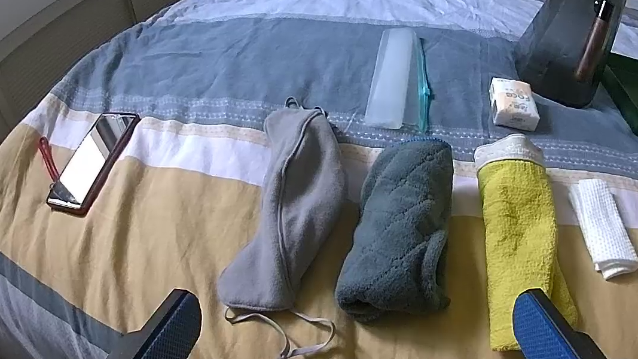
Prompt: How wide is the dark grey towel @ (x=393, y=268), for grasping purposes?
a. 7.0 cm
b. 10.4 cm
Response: a.

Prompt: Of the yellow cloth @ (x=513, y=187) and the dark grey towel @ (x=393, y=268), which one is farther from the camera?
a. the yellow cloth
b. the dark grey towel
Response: a.

